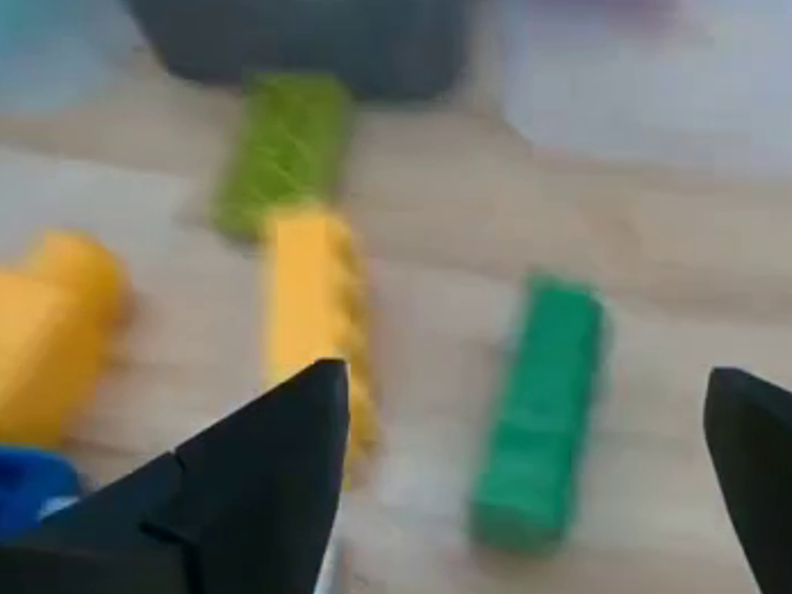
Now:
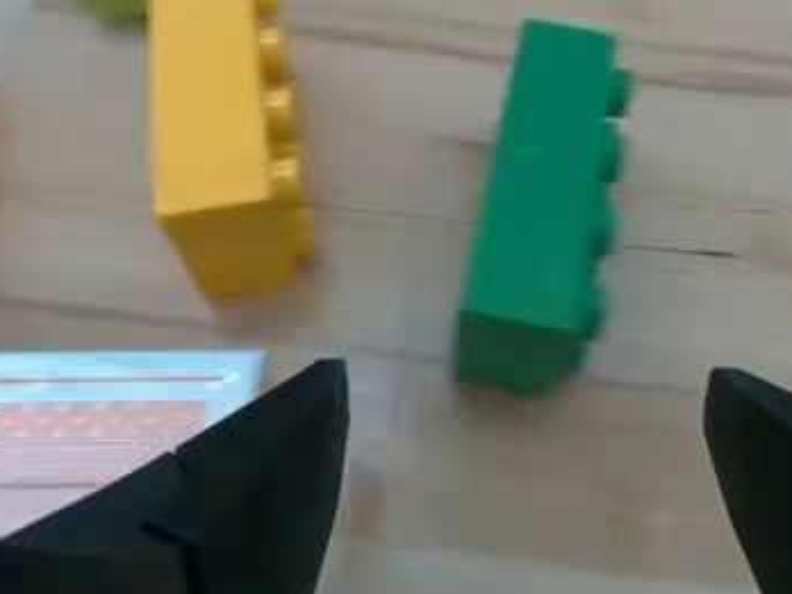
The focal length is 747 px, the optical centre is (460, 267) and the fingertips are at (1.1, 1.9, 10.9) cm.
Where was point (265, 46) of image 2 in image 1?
[344, 284]
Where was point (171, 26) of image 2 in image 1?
[282, 270]
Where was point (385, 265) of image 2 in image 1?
[428, 446]
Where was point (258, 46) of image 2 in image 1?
[339, 284]
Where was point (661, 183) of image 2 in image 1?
[641, 384]
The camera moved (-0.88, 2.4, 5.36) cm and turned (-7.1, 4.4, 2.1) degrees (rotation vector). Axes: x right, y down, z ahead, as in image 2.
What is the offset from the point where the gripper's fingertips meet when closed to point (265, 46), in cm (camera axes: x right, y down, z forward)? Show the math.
Match in image 1: (344, 284)
Lens distortion: small
With the camera's turn undone = (344, 284) rotated by (7.1, -4.4, -2.1) degrees = (283, 196)
Shift in y = 196 - 46 = 150 px
Pixels from centre = 196 - 267 = -71 px
Depth = (focal length * move down - pixels from centre * move ahead) / shift = (747 * 2.4 - (-71) * 5.36) / 150 = (1792.8 - (-380.56)) / 150 = 2173.36 / 150 = 14.5 cm
Right of the camera = (x - centre x) * depth / focal length = (265 - 460) * 14.5 / 747 = -3.8 cm
Down from the camera = (y - centre y) * depth / focal length = (46 - 267) * 14.5 / 747 = -4.3 cm
From the fingertips = (right, down, depth) - fingertips = (-3.8, -4.3, 14.5) - (1.1, 1.9, 10.9) = (-4.9, -6.2, 3.6) cm
Between the fingers? no
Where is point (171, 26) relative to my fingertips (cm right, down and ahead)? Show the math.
Match in image 1: (282, 270)
Lens distortion: small
With the camera's turn undone = (282, 270) rotated by (7.1, -4.4, -2.1) degrees = (217, 184)
Shift in y = 184 - 26 = 158 px
Pixels from centre = 184 - 267 = -83 px
Depth = (focal length * move down - pixels from centre * move ahead) / shift = (747 * 2.4 - (-83) * 5.36) / 158 = (1792.8 - (-444.88)) / 158 = 2237.68 / 158 = 14.2 cm
Right of the camera = (x - centre x) * depth / focal length = (171 - 460) * 14.2 / 747 = -5.5 cm
Down from the camera = (y - centre y) * depth / focal length = (26 - 267) * 14.2 / 747 = -4.6 cm
From the fingertips = (right, down, depth) - fingertips = (-5.5, -4.6, 14.2) - (1.1, 1.9, 10.9) = (-6.6, -6.5, 3.3) cm
Between the fingers? no
